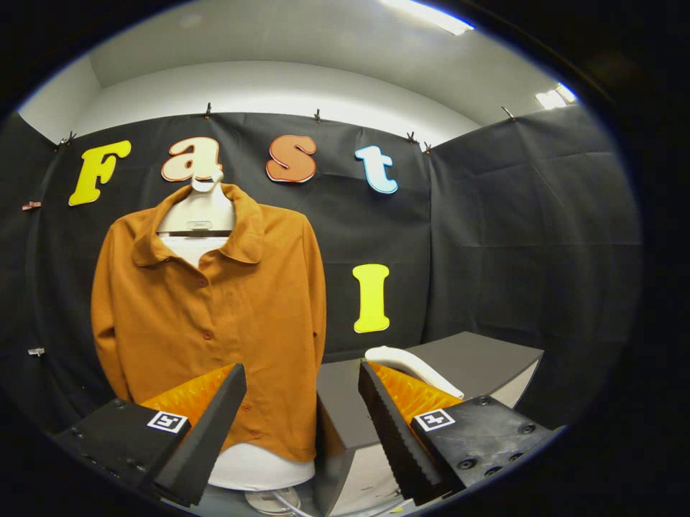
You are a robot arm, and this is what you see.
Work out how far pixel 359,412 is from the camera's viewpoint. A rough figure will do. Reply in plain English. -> The camera's distance to pixel 359,412 comes out to 0.30 metres.
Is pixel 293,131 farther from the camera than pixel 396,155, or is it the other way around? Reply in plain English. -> Of pixel 293,131 and pixel 396,155, the one with the larger depth is pixel 396,155.
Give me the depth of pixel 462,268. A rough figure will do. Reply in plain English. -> The depth of pixel 462,268 is 1.06 metres.
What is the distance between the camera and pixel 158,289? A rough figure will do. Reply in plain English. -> The z-distance from the camera to pixel 158,289 is 0.29 metres.
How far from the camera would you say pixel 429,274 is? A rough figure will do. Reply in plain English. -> Looking through the camera, pixel 429,274 is about 1.15 metres away.
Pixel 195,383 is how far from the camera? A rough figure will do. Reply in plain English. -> Looking through the camera, pixel 195,383 is about 0.09 metres away.
